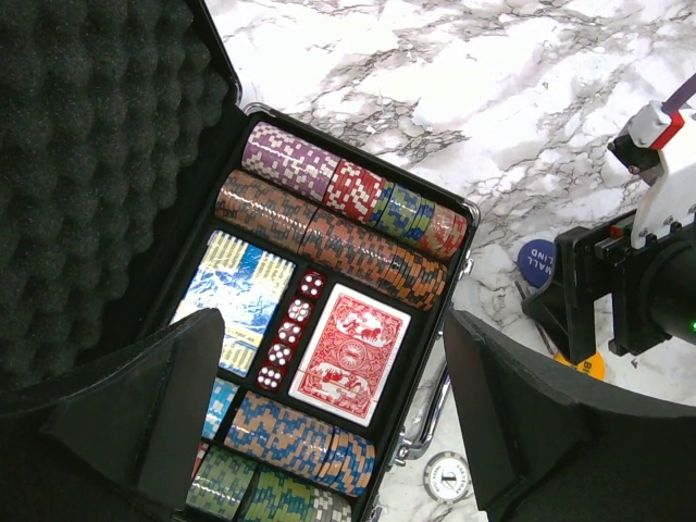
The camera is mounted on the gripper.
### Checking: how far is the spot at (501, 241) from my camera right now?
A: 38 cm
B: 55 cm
A

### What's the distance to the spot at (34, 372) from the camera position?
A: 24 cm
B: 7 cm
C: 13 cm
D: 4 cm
A

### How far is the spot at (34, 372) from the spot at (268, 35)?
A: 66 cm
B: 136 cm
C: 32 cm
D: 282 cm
C

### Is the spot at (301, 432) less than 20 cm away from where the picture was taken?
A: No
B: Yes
A

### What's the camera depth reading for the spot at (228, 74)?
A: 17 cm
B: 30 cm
B

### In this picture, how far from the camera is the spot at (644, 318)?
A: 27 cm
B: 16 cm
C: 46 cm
A

